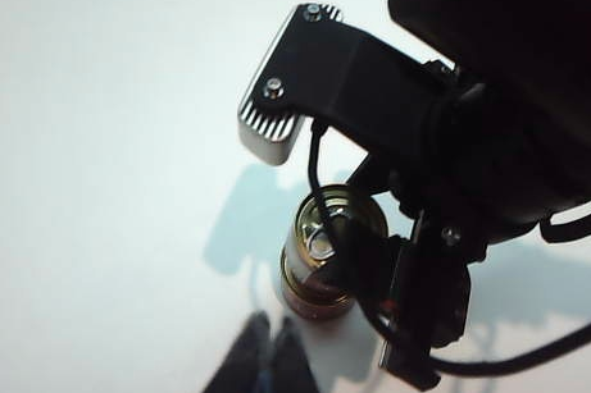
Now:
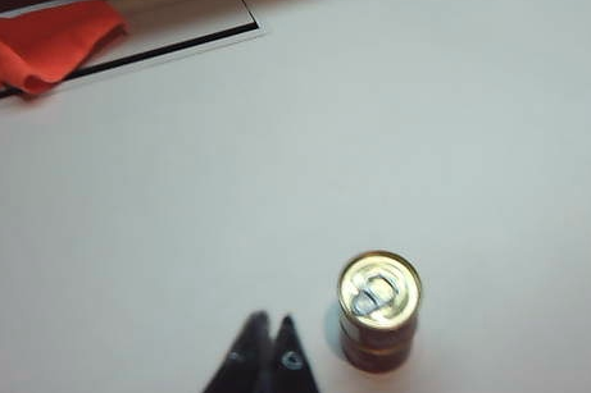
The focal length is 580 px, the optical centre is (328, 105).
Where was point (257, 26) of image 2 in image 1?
out of view
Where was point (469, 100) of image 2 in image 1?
hidden
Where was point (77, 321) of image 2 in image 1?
out of view
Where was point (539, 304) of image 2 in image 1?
hidden
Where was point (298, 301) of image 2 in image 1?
[239, 240]
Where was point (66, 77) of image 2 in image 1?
out of view
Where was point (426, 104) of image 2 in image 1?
[376, 16]
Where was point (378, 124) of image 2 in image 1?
hidden
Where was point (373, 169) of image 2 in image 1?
hidden
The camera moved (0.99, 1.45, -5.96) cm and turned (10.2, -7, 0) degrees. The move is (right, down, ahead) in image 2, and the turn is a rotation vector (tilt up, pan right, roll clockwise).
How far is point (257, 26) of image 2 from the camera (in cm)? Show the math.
Same point in image 1: out of view, so can't triangulate
Depth ≈ 68.7 cm
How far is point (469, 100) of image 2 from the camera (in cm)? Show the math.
Same point in image 1: hidden, so can't triangulate
Depth ≈ 59.0 cm
